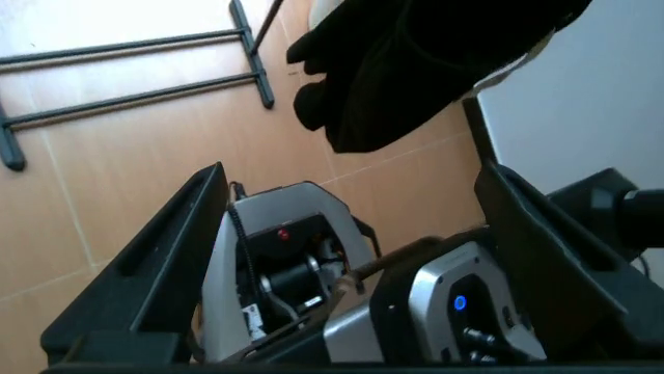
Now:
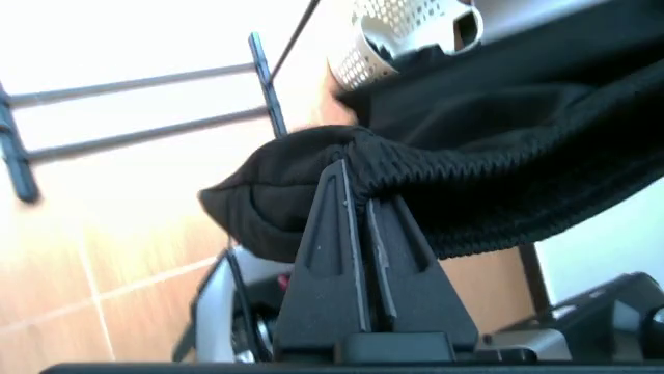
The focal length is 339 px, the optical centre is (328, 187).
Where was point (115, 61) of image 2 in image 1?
[98, 29]
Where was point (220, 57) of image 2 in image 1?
[204, 27]
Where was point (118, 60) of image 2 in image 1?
[101, 28]
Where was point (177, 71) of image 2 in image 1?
[162, 39]
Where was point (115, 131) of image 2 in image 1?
[102, 98]
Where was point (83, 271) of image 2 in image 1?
[77, 239]
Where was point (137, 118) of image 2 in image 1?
[124, 86]
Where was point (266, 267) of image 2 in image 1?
[265, 220]
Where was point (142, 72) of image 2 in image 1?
[126, 40]
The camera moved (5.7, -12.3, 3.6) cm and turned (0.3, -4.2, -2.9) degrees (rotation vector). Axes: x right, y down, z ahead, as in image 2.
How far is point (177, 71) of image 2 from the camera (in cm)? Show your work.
Match in image 1: (162, 39)
Lens distortion: small
Corrected for the turn = (162, 39) rotated by (-0.3, 4.2, 2.9) degrees = (199, 38)
Shift in y = 38 - 71 = -33 px
Pixels from centre = 38 - 187 = -149 px
Depth = (focal length * move down - pixels from centre * move ahead) / shift = (339 * (-12.3) - (-149) * 3.6) / (-33) = (-4169.7 - (-536.4)) / (-33) = -3633.3 / (-33) = 110.1 cm
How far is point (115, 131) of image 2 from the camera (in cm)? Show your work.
Match in image 1: (102, 98)
Lens distortion: small
Corrected for the turn = (102, 98) rotated by (-0.3, 4.2, 2.9) degrees = (141, 94)
Shift in y = 94 - 131 = -37 px
Pixels from centre = 94 - 187 = -93 px
Depth = (focal length * move down - pixels from centre * move ahead) / shift = (339 * (-12.3) - (-93) * 3.6) / (-37) = (-4169.7 - (-334.8)) / (-37) = -3834.9 / (-37) = 103.6 cm
